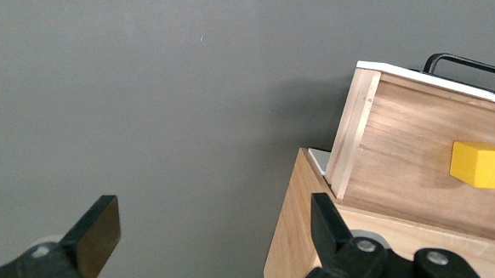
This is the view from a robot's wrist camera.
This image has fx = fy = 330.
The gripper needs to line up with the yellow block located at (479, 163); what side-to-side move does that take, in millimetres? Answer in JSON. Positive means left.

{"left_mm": -304}

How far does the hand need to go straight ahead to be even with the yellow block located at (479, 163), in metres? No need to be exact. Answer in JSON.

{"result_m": 0.23}

